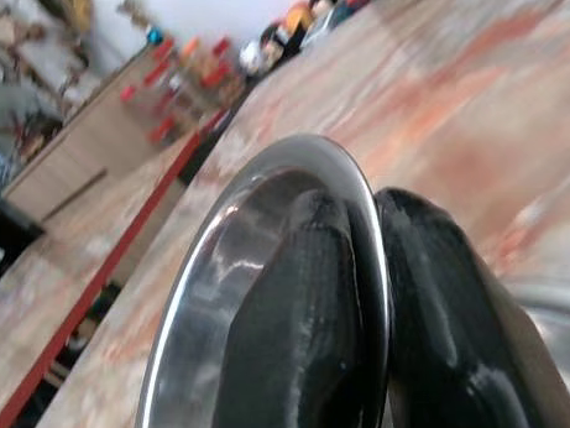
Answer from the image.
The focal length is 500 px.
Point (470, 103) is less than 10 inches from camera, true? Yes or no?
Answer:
No.
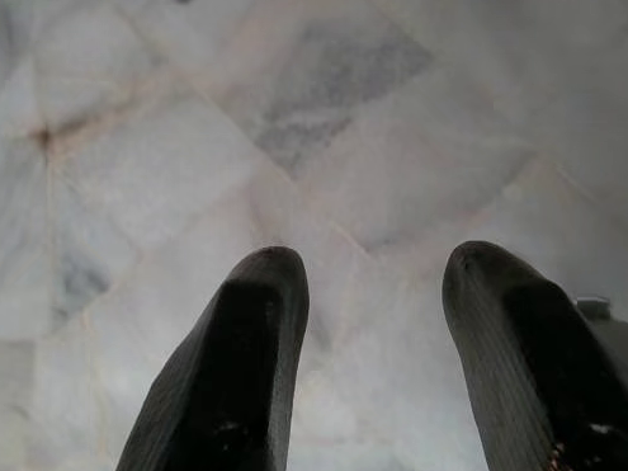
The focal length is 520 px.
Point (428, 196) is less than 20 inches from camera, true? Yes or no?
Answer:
No.
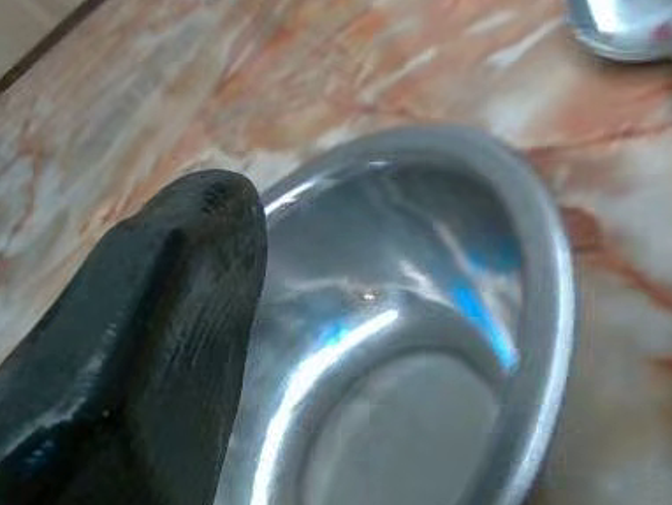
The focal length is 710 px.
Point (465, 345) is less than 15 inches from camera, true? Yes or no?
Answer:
Yes.
